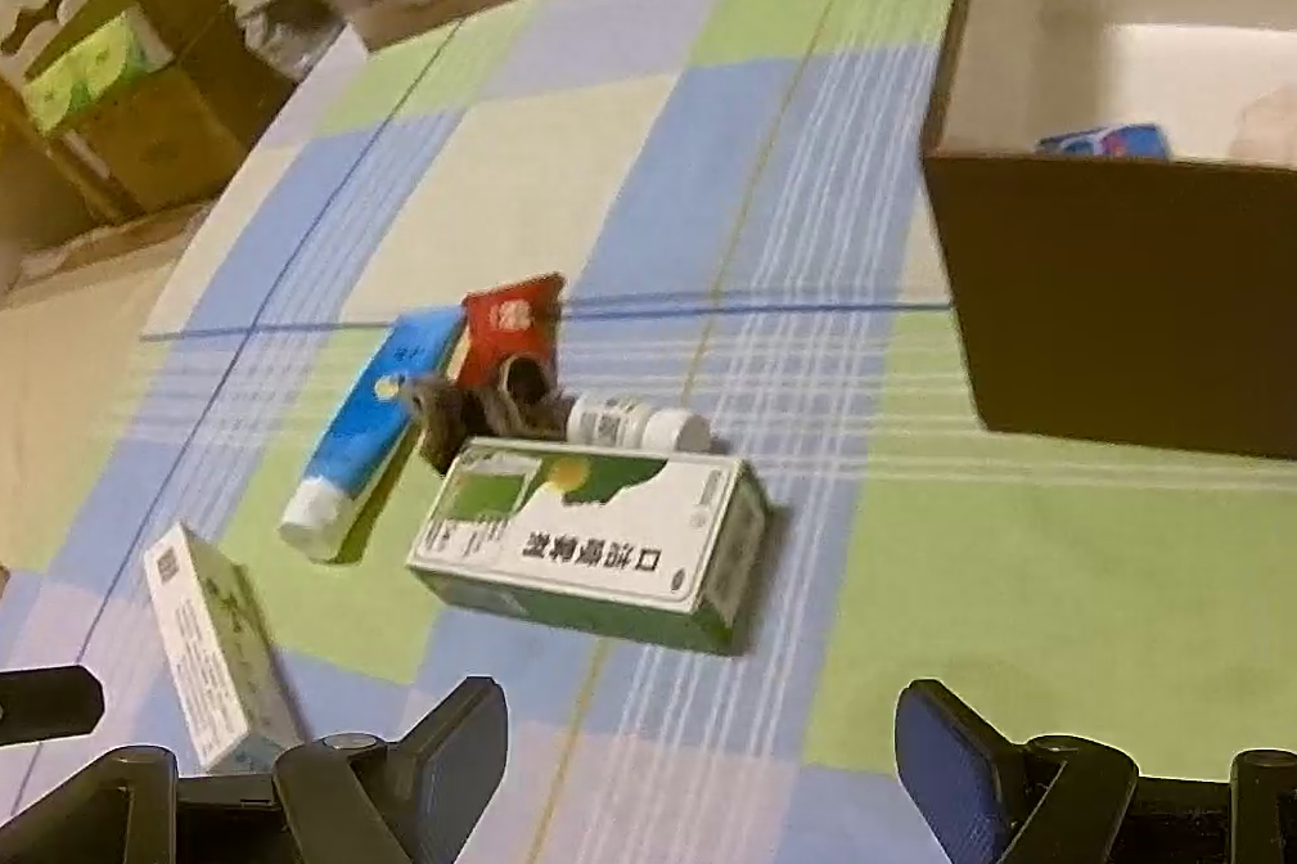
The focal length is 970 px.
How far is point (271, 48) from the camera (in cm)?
111.8
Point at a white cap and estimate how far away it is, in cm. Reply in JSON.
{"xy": [320, 509], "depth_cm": 36.6}
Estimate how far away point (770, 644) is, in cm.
29.6
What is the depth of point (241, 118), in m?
1.177
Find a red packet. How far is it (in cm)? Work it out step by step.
Position in the image: (513, 318)
Endpoints: (467, 327), (555, 334)
Span in the image = √((555 − 467)² + (334 − 327)²) = 88 px
True span ≈ 3.8 cm
Distance from the camera = focal length × true span / span in the image = 970 × 3.8 / 88 = 41.9 cm
